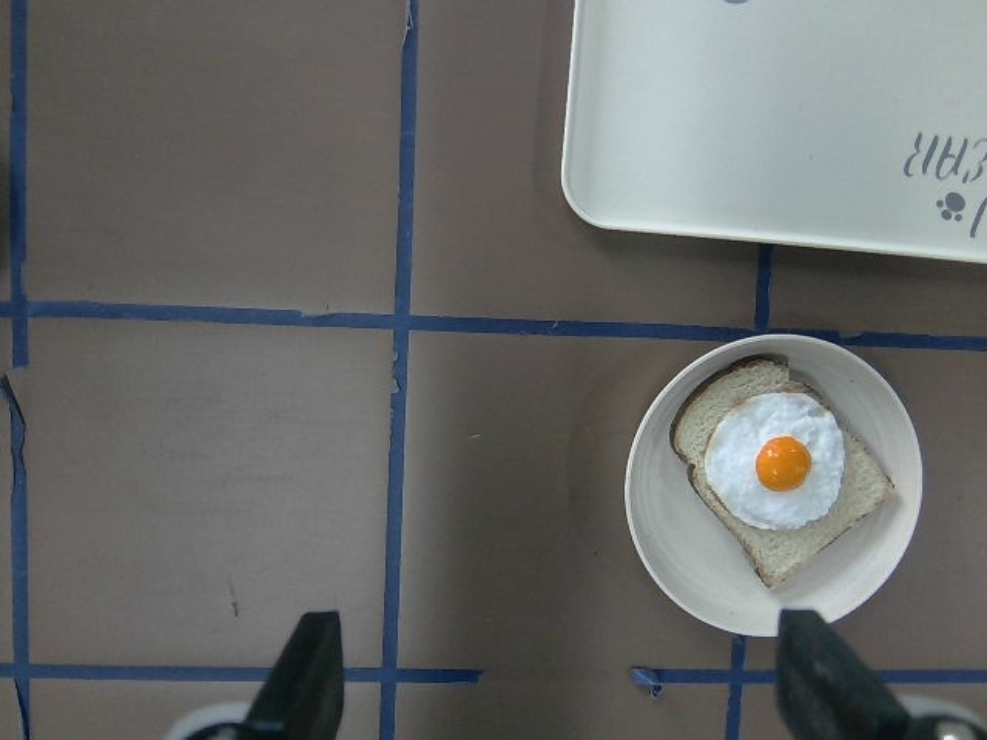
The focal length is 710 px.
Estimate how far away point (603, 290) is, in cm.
47.6
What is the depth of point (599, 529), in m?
0.49
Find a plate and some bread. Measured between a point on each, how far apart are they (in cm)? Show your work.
Plate: pixel (694, 558), depth ≈ 48.4 cm
Bread: pixel (776, 554), depth ≈ 47.5 cm
Difference across the image ≈ 5.2 cm
Depth difference = 48.4 − 47.5 = 0.9 cm
Total distance = √(difference across the image² + depth difference²) = √(5.2² + 0.9²) = 5.3 cm
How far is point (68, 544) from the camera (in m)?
0.47
